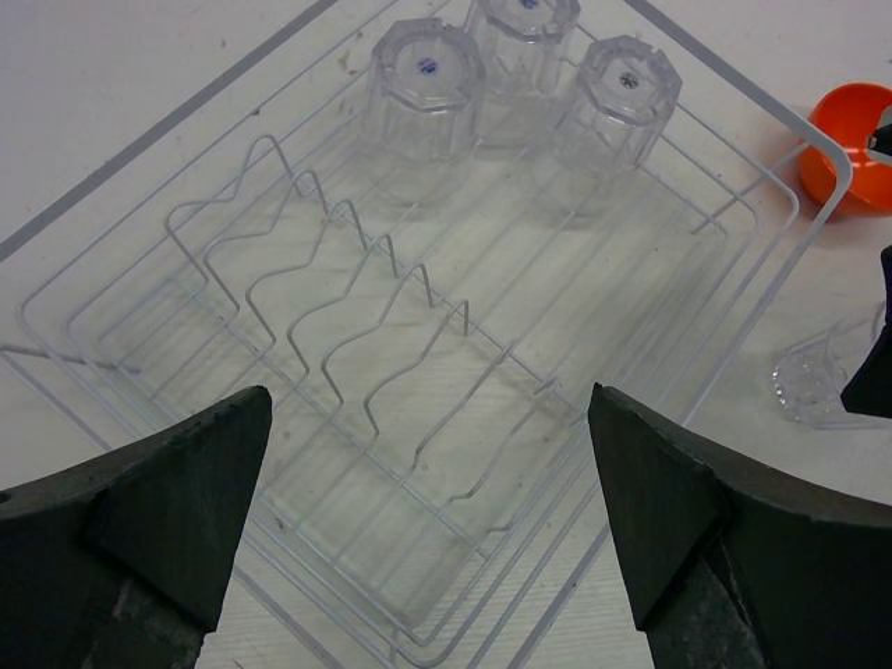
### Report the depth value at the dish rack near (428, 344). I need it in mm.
It's 374 millimeters away.

